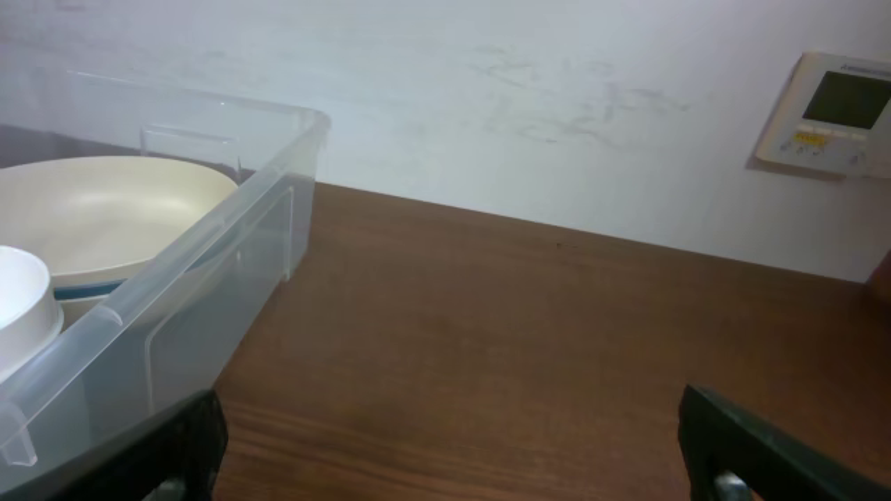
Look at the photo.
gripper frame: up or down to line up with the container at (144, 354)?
Down.
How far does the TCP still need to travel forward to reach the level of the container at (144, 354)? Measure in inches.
3.6 inches.
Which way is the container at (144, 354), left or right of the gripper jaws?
Left.
